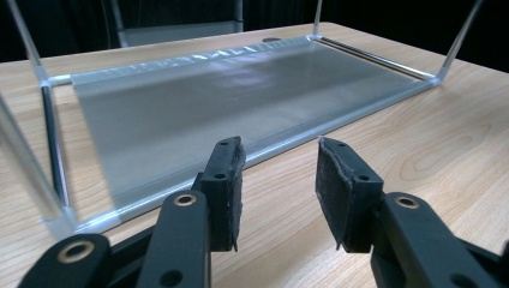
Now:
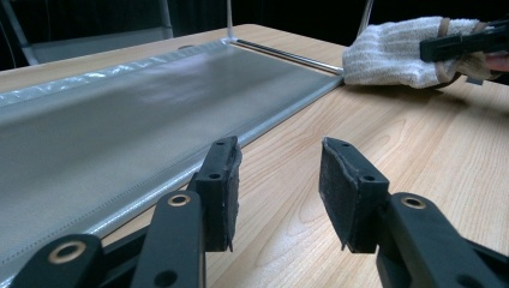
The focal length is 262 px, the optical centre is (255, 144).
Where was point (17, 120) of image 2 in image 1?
[146, 86]
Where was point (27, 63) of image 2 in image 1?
[119, 45]
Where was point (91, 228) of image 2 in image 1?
hidden
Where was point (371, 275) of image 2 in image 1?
hidden
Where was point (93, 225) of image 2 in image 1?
hidden
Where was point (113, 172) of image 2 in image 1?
[224, 132]
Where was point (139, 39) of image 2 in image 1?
[212, 30]
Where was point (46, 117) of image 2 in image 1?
[166, 85]
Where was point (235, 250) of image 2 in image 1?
hidden
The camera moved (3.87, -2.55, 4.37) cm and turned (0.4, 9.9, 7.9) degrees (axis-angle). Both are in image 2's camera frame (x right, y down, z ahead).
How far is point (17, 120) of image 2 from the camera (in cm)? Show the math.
In image 1: (146, 86)
Lens distortion: small
Corrected for the turn = (146, 86) rotated by (-0.4, -9.9, -7.9) degrees = (81, 103)
Disparity in x = 81 - 17 = 64 px
Pixels from centre = 81 - 255 = -174 px
Depth = (focal length * move right - pixels from centre * move ahead) / disparity = (262 * 3.87 - (-174) * 4.37) / 64 = (1013.94 - (-760.38)) / 64 = 1774.32 / 64 = 27.7 cm
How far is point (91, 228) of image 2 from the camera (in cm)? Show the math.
In image 1: hidden, so can't triangulate
Depth by eye ≈ 17.1 cm
